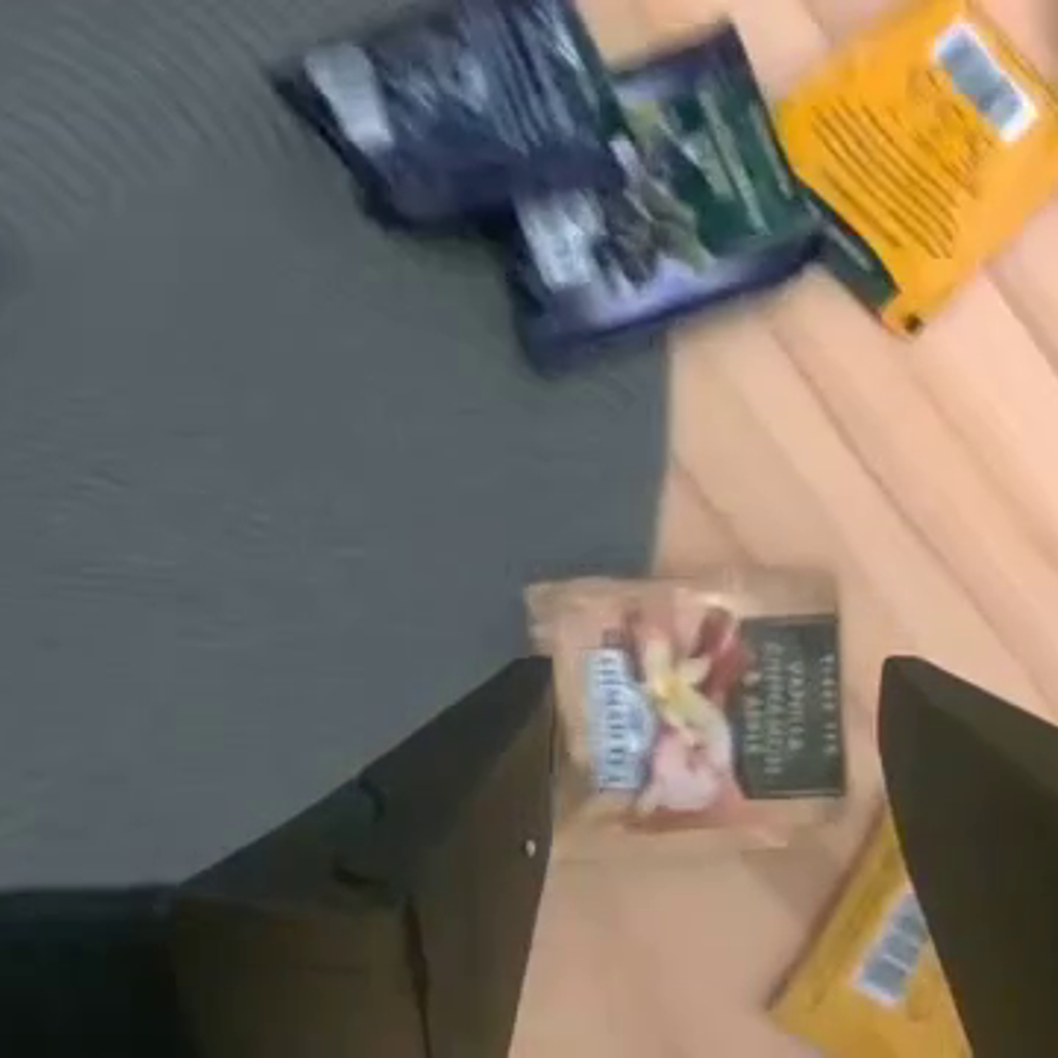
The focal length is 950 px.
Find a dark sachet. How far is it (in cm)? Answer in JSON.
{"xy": [459, 101], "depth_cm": 21.0}
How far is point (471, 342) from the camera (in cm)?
22.5
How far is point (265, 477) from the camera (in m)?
0.219
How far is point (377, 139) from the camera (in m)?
0.205
